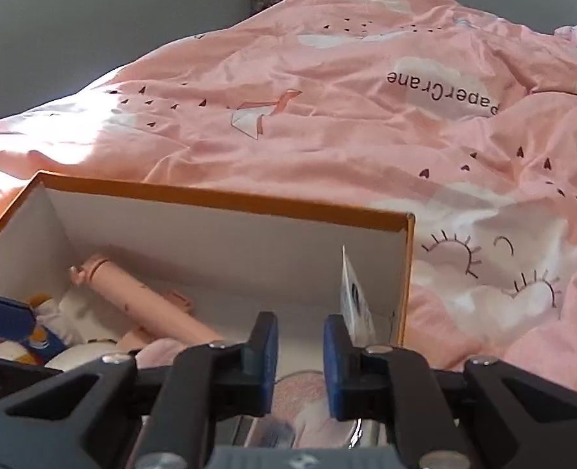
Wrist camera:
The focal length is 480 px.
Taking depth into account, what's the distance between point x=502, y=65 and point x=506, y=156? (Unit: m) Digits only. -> 0.236
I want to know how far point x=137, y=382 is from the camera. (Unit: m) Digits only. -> 0.086
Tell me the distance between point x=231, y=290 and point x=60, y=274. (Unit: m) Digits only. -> 0.160
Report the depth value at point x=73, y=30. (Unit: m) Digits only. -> 1.489
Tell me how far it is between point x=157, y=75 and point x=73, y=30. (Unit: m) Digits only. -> 1.001
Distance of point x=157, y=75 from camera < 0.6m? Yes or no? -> no
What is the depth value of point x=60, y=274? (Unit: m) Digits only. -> 0.409
